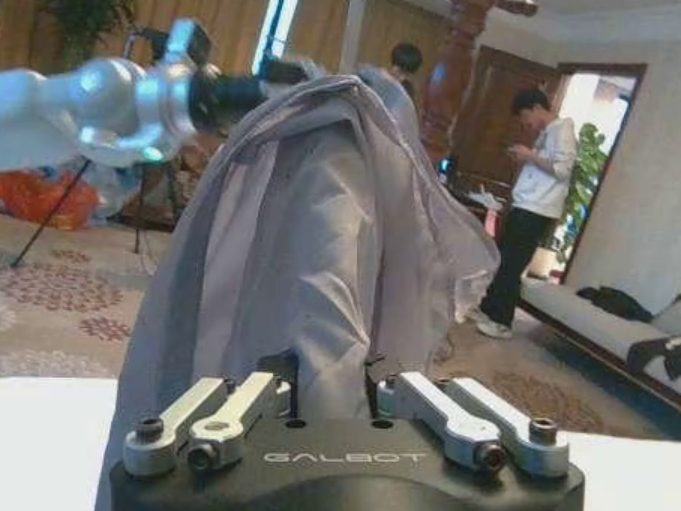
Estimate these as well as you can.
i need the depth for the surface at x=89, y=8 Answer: 162.8 in
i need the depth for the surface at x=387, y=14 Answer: 216.5 in
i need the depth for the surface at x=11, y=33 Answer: 165.9 in
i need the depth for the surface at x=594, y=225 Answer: 181.6 in
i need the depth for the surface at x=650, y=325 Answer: 146.3 in
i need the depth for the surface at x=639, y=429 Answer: 123.6 in
